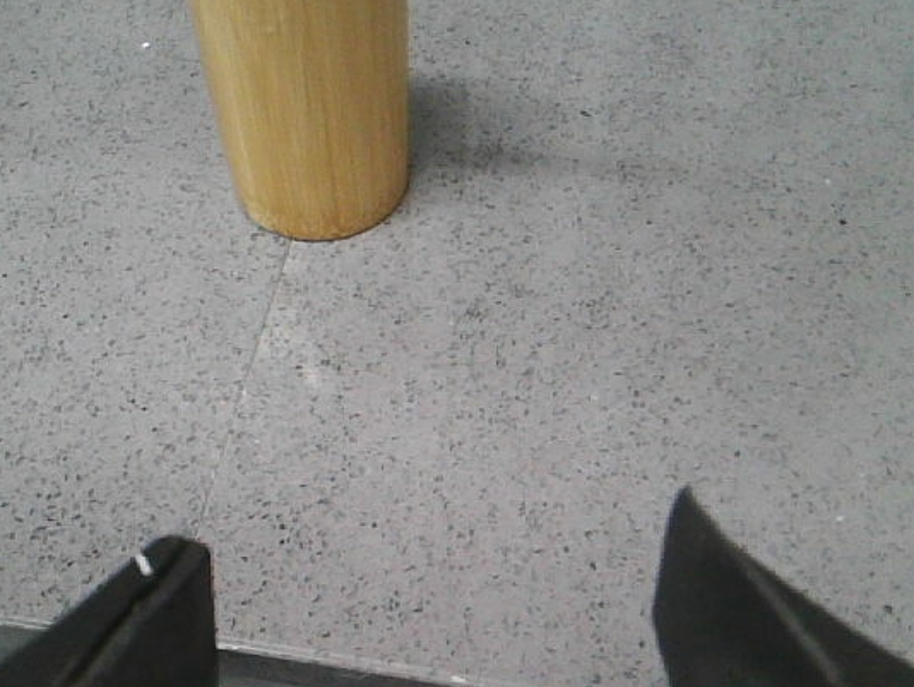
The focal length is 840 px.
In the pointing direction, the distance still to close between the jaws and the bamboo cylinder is 0.22 m.
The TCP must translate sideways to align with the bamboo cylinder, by 0.04 m left.
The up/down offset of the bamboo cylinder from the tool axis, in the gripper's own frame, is 0.05 m up.
